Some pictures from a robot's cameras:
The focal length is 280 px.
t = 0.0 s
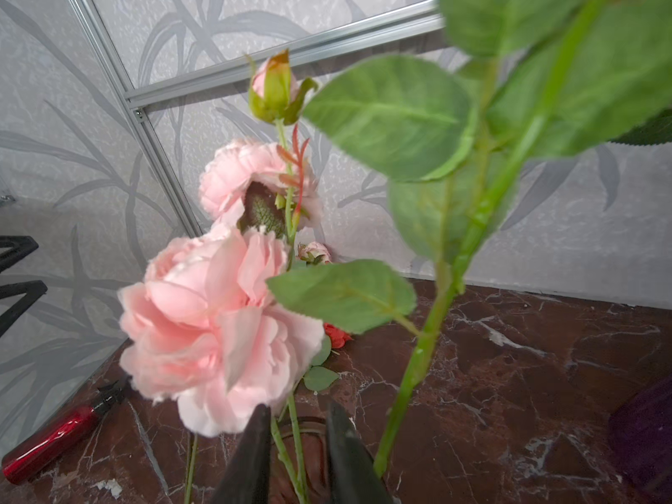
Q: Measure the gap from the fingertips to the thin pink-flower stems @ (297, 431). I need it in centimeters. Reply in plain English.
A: Approximately 10.1 centimeters.
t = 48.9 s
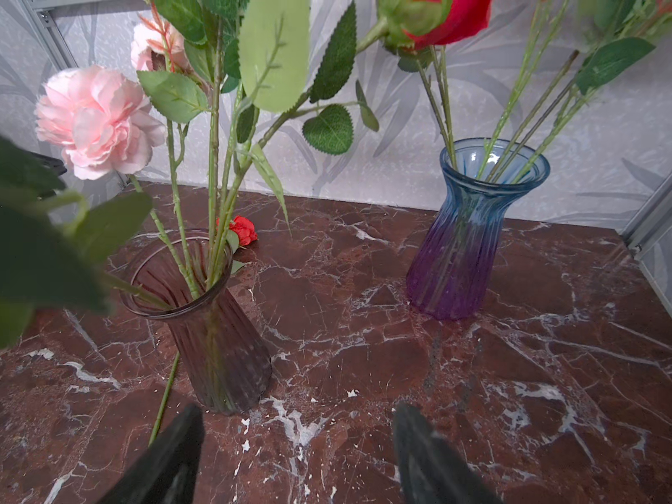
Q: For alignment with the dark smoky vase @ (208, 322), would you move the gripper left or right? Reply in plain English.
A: I'm going with left.
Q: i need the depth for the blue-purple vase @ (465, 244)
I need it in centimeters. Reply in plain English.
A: The camera is 34.4 centimeters from the blue-purple vase @ (465, 244).
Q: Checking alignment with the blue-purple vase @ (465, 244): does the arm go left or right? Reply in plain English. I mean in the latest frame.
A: Right, as far as I can tell.
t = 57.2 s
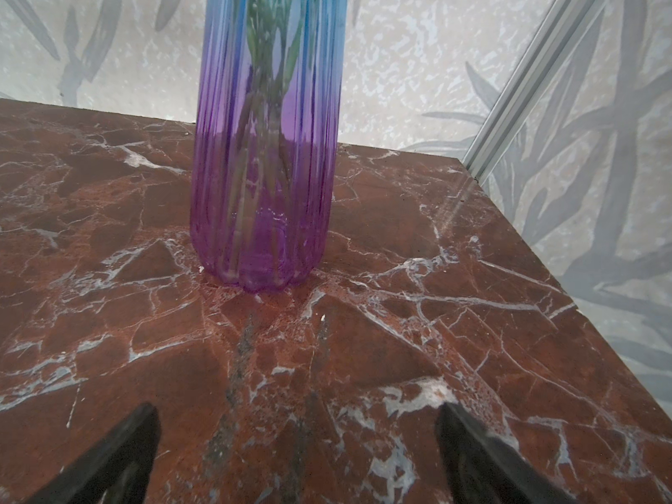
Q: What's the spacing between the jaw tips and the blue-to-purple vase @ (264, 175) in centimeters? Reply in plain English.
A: My estimate: 11.7 centimeters.
